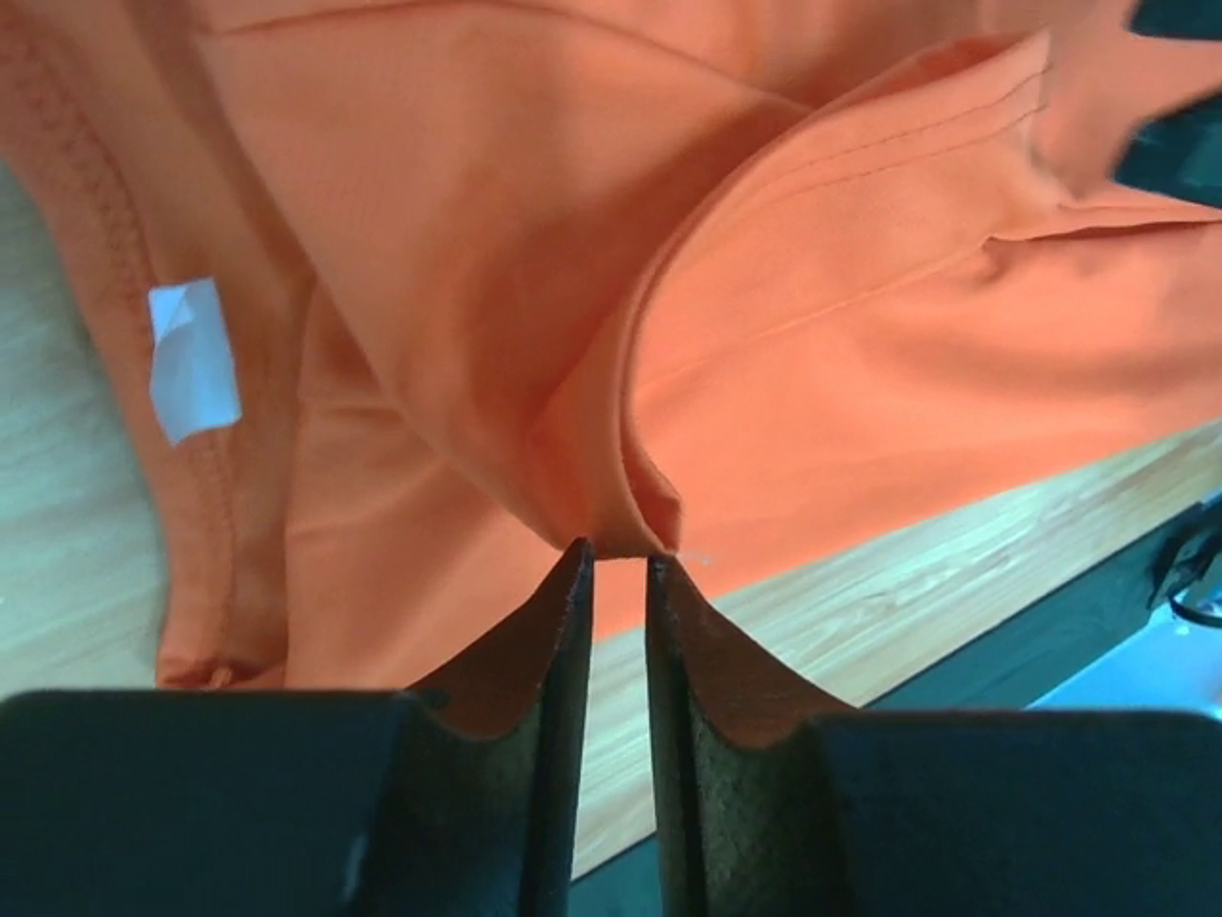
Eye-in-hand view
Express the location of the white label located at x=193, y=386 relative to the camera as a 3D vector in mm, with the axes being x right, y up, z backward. (-72, 13, -124)
